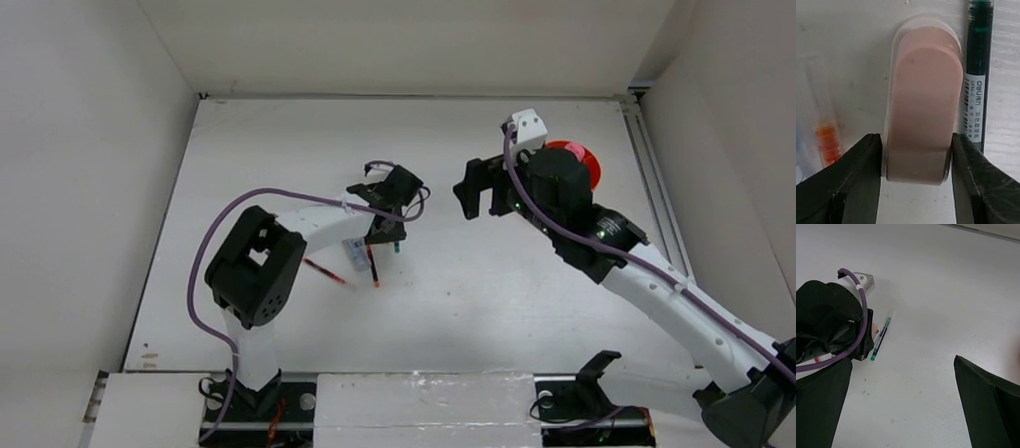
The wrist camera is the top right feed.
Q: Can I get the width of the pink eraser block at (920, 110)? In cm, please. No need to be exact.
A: 2 cm
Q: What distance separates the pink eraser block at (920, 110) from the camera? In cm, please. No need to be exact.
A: 11 cm
